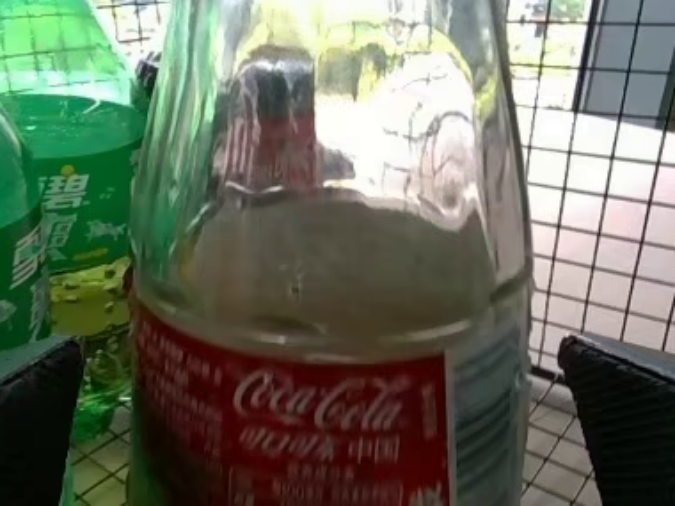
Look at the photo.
the depth at the surface at (x=288, y=489)? 75 millimetres.
Could you tell me how far apart the surface at (x=79, y=359) and the surface at (x=331, y=467) really are? 41 millimetres.
Kindly provide the distance between the surface at (x=606, y=474) and the surface at (x=288, y=489). 42 millimetres.
